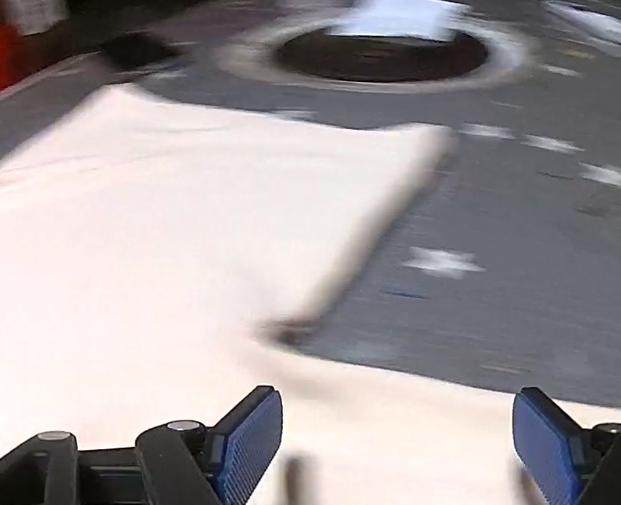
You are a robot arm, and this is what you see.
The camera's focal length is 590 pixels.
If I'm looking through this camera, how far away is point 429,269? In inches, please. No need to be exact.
10 in.
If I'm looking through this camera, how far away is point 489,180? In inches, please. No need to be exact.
13 in.
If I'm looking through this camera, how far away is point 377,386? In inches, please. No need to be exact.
8 in.
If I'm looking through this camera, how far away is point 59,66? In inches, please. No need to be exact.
24 in.
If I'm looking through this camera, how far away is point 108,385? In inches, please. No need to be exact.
8 in.
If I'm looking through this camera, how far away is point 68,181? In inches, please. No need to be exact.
14 in.
